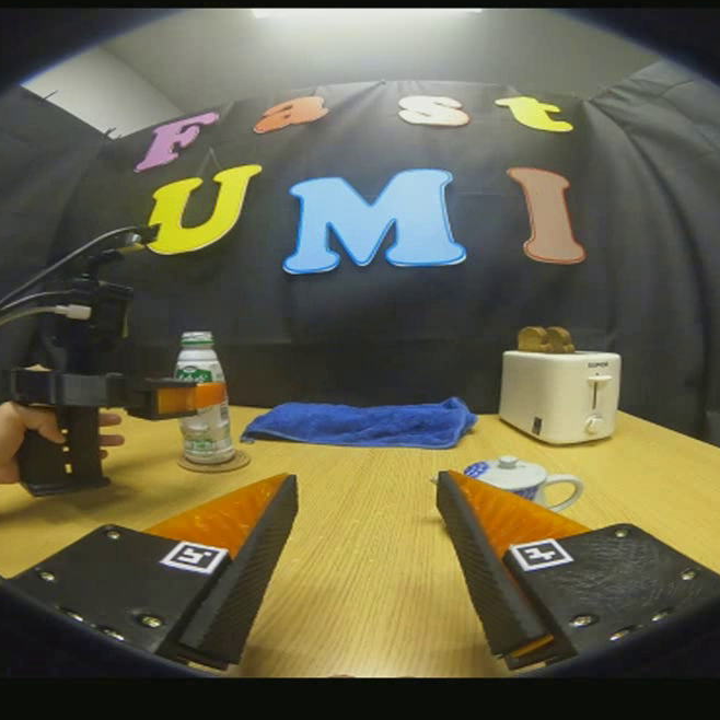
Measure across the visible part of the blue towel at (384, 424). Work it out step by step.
True size ≈ 36.0 cm
Opposite edges: (245, 429), (475, 422)
Apparent size = √((475 − 245)² + (429 − 422)²) = 230 px
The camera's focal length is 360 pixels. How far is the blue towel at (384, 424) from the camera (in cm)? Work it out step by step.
Distance = focal length × true size ÷ apparent size = 360 × 36.0 ÷ 230 = 56.3 cm
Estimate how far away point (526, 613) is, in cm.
5.3
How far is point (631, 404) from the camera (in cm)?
57.3
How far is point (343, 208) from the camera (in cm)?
65.2
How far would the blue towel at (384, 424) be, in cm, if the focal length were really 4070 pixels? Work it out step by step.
Distance = focal length × true size ÷ apparent size = 4070 × 36.0 ÷ 230 = 637.0 cm
